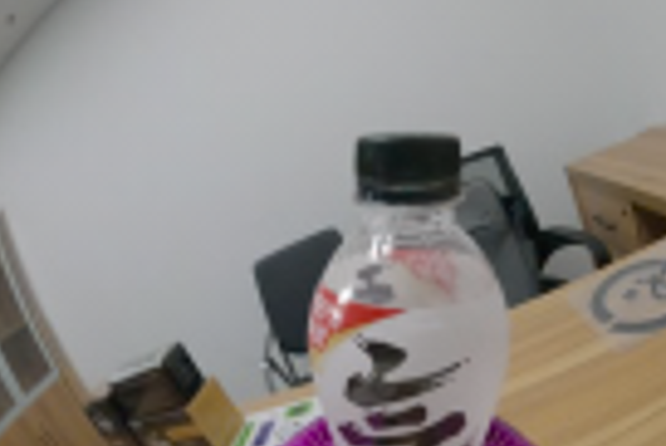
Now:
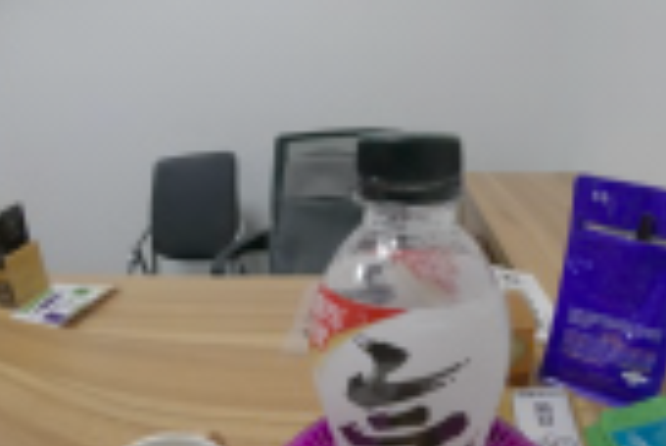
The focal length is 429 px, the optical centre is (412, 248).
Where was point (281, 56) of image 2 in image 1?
[339, 120]
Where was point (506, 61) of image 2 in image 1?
[547, 50]
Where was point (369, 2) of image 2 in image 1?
[402, 39]
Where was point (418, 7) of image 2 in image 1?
[449, 28]
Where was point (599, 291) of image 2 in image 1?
out of view
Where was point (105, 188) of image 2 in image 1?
[198, 311]
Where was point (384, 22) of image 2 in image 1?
[424, 53]
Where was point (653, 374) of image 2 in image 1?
out of view
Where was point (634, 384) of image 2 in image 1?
out of view
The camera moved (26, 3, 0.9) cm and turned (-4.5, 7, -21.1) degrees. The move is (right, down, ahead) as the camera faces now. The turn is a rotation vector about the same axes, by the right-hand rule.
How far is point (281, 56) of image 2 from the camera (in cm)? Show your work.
In image 1: (339, 120)
Lens distortion: too large to triangulate
Estimated depth ≈ 148.8 cm
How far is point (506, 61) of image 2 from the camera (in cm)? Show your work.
In image 1: (547, 50)
Lens distortion: too large to triangulate
Estimated depth ≈ 153.0 cm
